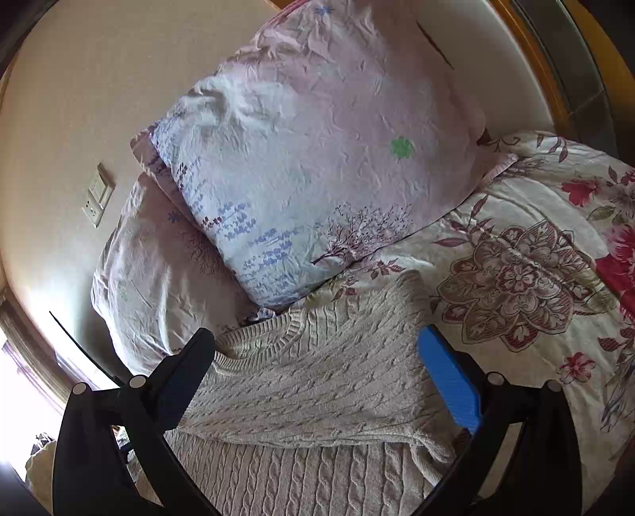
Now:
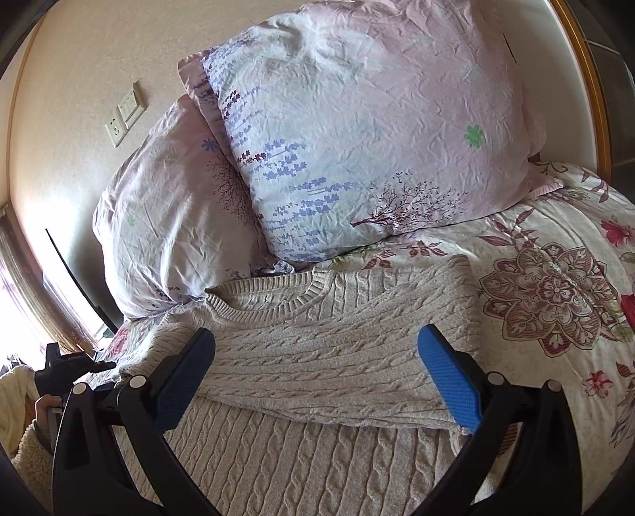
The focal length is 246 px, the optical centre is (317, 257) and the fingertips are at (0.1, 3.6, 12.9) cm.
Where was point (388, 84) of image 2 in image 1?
[305, 126]
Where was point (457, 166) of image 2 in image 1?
[392, 183]
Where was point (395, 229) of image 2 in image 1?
[354, 255]
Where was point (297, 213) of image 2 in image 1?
[262, 264]
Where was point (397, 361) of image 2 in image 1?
[359, 384]
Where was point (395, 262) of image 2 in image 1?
[358, 288]
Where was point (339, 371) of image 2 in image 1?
[315, 401]
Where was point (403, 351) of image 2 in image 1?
[363, 375]
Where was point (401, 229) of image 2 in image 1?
[360, 254]
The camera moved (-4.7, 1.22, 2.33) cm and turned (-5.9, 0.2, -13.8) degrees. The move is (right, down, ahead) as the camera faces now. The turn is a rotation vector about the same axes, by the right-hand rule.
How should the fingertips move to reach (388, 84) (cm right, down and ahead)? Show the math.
Match in image 1: (305, 126)
Lens distortion: too large to triangulate
Depth ≈ 18.5 cm
Right of the camera ≈ 6.9 cm
Down from the camera ≈ -16.6 cm
From the fingertips = (right, down, depth) − fingertips = (6.9, -16.6, 18.5) − (0.1, 3.6, 12.9) = (6.8, -20.2, 5.6) cm
Between the fingers? no
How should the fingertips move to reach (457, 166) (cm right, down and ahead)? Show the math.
Match in image 1: (392, 183)
Lens distortion: too large to triangulate
Depth ≈ 20.8 cm
Right of the camera ≈ 14.3 cm
Down from the camera ≈ -9.3 cm
From the fingertips = (right, down, depth) − fingertips = (14.3, -9.3, 20.8) − (0.1, 3.6, 12.9) = (14.2, -12.9, 7.9) cm
Between the fingers? no
